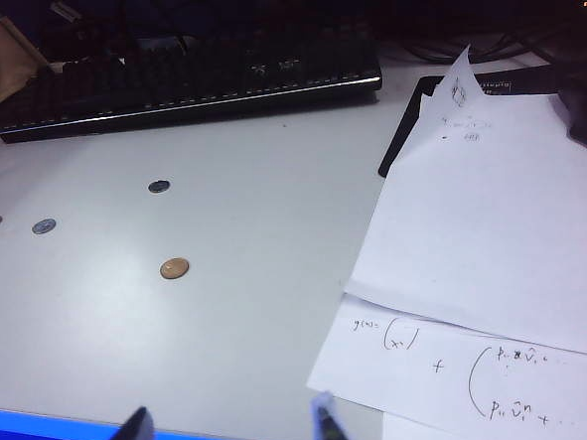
[request] Is the golden coin further left than the gripper is? (Y/N)
[reply] Y.
[request] Depth reading at the golden coin?
[reply] 31.7 cm.
